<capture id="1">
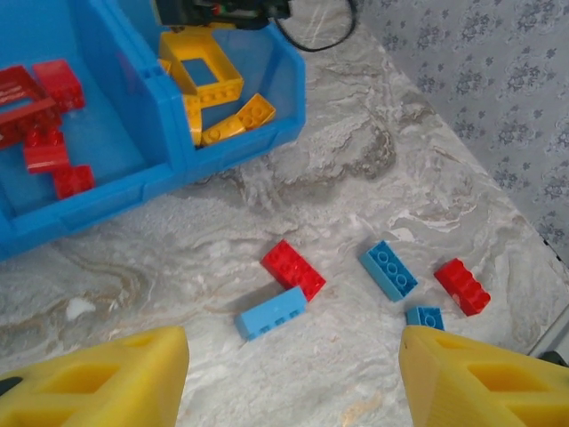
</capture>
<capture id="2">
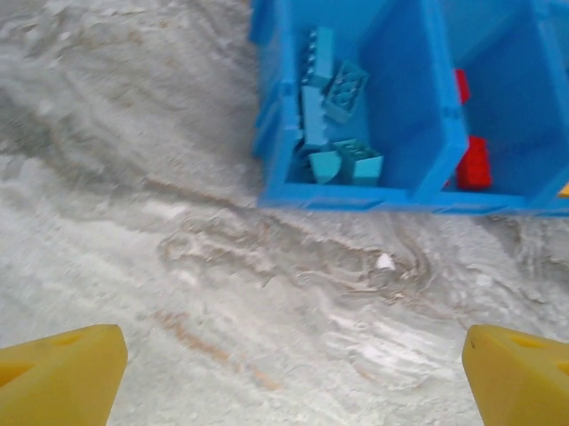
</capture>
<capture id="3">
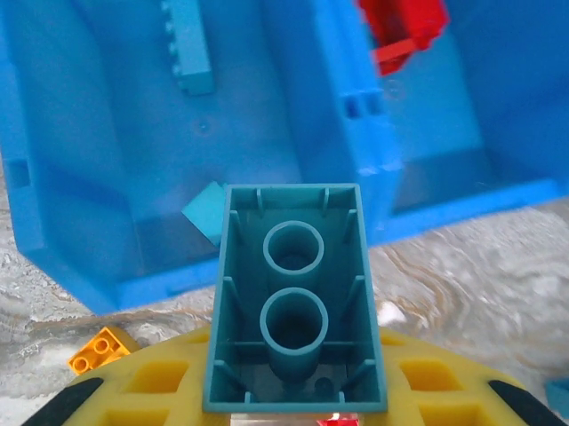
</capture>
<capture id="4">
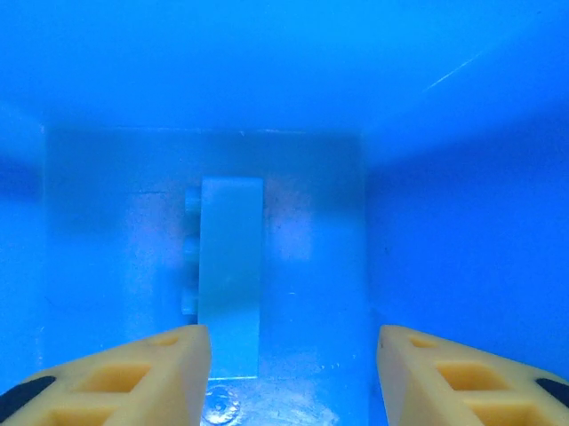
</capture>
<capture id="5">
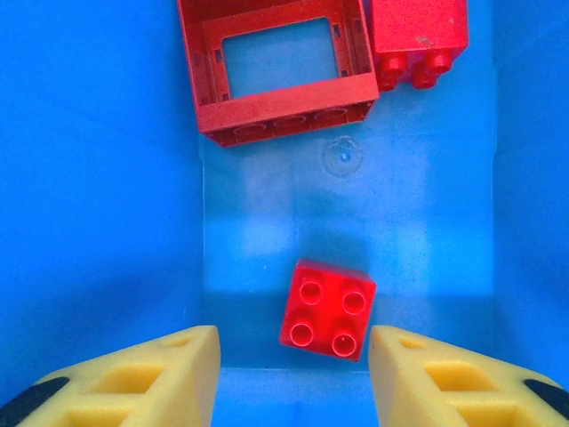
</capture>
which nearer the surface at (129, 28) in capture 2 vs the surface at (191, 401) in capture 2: surface at (191, 401) in capture 2
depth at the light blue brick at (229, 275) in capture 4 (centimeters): 10.7
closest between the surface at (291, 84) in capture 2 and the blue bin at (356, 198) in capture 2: surface at (291, 84) in capture 2
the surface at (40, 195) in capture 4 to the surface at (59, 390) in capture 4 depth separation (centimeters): 6.3
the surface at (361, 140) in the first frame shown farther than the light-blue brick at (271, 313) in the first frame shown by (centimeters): 18.5
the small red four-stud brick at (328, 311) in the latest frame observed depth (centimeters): 13.2
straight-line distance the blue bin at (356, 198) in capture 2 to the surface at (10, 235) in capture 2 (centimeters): 28.3
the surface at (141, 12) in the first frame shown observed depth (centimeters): 40.9
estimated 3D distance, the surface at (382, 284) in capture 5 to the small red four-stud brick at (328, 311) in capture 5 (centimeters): 3.1
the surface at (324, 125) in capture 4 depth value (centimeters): 13.5
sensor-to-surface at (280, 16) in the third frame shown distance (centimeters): 22.4
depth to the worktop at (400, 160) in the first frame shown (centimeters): 50.7
